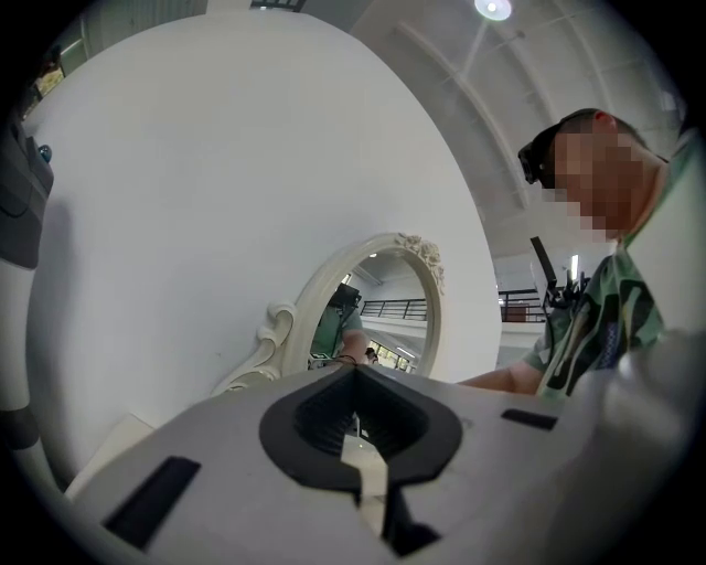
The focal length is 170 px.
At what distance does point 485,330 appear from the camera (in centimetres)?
105.0

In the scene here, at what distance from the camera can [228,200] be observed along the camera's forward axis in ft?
0.933

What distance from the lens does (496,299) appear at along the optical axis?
133.5 cm

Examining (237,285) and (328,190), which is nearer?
(237,285)

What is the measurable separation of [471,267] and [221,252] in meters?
1.201

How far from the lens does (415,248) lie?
1.694 feet

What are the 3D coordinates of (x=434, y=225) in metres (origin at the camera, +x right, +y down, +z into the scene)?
(0.366, -0.257, 0.694)

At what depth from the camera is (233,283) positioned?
0.285 meters

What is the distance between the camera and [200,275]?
0.827 ft

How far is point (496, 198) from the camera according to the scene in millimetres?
3441

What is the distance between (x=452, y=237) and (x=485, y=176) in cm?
456.8

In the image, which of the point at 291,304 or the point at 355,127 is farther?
the point at 355,127

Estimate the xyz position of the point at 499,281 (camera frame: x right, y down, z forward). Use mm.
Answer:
(5131, 0, 4779)

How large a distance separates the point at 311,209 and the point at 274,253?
5.76 inches

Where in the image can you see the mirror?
[381, 304]

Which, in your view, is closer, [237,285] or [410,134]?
[237,285]

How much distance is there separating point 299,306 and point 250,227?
195mm

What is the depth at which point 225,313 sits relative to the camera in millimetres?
272
